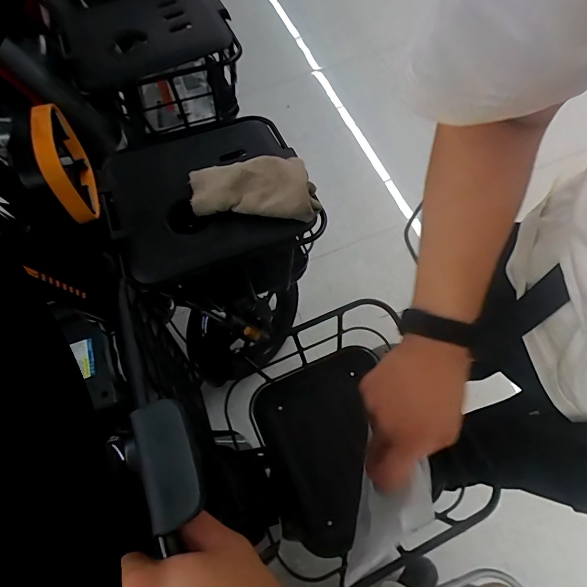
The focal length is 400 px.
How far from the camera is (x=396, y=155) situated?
4.925 ft

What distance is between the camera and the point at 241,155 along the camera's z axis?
0.67 m

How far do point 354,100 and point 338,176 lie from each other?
0.864 ft

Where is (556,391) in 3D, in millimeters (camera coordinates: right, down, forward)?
(284, 105, 431)

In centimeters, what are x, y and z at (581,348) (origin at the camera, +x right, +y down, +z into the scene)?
(26.9, 5.2, 37.4)

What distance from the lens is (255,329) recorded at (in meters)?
0.97

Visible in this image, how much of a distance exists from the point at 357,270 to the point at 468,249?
0.97 metres

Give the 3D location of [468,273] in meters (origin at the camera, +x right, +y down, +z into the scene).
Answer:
(0.158, -0.018, 0.360)

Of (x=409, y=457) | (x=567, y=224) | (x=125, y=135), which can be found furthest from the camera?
(x=125, y=135)

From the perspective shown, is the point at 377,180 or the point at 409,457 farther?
the point at 377,180

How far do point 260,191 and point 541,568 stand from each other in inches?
47.53

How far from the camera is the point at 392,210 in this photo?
1.41m

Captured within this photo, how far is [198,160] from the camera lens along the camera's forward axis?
2.480 feet

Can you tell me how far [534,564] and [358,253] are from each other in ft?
3.23

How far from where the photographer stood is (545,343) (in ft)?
1.38

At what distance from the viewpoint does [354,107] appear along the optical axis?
1424 millimetres

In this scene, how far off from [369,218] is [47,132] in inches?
42.79

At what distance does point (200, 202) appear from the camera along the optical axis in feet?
1.94

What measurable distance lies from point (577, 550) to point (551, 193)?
1.09 meters

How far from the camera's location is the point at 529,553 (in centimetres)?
106.1

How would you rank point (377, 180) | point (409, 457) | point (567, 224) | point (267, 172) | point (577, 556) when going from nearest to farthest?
point (409, 457) → point (567, 224) → point (267, 172) → point (577, 556) → point (377, 180)

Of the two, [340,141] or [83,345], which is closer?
[83,345]
